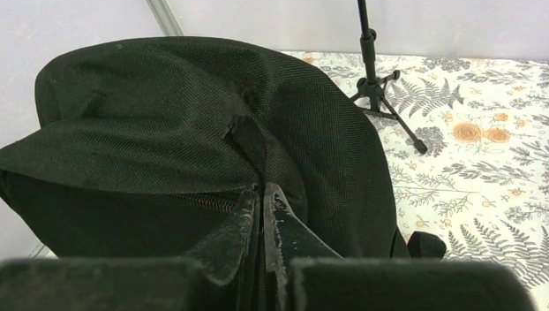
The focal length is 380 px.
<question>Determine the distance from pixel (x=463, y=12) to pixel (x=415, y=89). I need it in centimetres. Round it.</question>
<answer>14 centimetres</answer>
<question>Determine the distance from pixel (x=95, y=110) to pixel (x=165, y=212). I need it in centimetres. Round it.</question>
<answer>7 centimetres</answer>
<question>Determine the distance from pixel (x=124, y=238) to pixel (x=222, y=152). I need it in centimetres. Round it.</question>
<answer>9 centimetres</answer>
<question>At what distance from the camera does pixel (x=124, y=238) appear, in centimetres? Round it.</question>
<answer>21 centimetres</answer>
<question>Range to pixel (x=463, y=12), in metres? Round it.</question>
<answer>0.63 metres</answer>
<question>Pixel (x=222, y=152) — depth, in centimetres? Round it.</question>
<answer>16 centimetres</answer>
